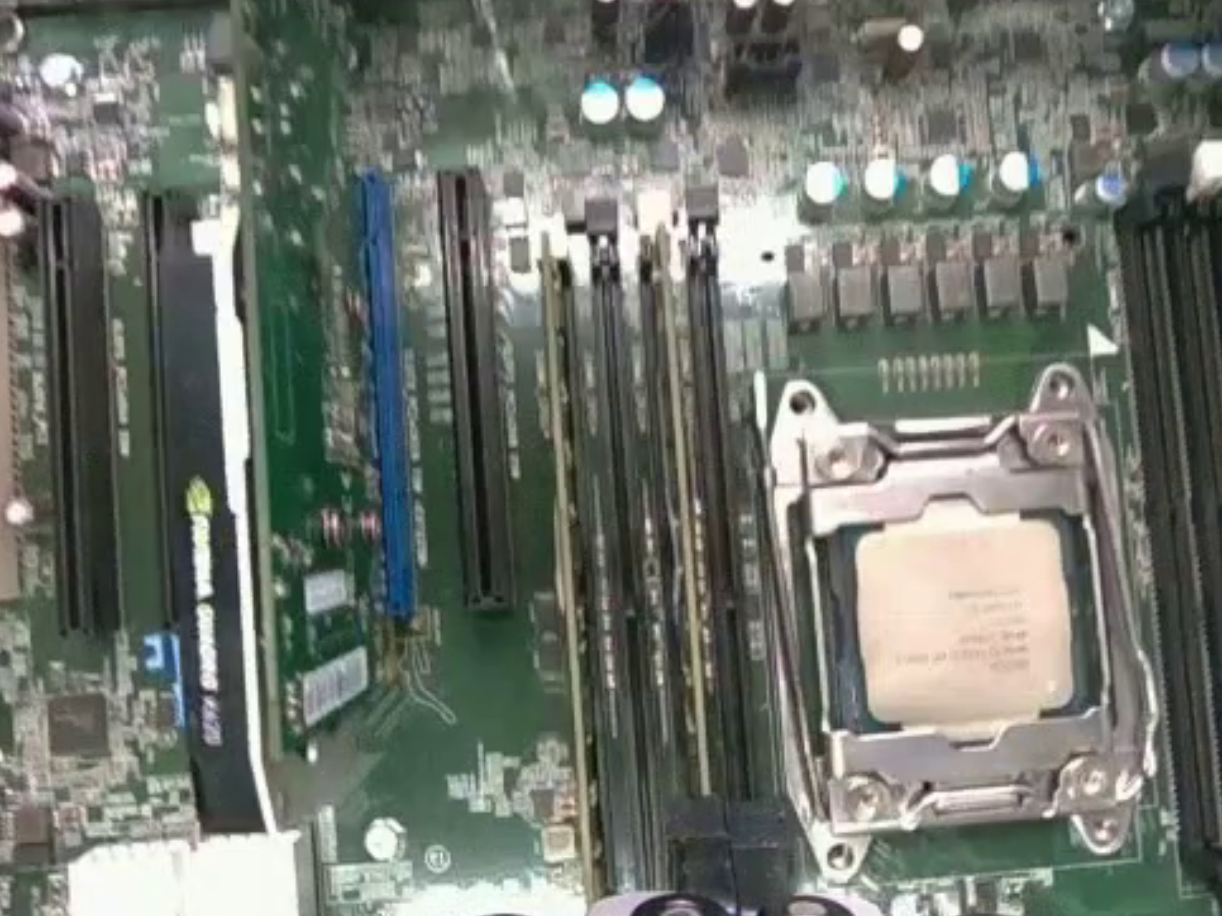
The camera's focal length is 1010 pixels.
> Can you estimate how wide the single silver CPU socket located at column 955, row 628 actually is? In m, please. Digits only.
0.044
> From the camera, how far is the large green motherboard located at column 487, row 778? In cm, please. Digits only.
20.7
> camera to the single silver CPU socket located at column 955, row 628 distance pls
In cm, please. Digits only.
20.4
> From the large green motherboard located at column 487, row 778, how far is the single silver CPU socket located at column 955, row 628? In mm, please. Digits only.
101
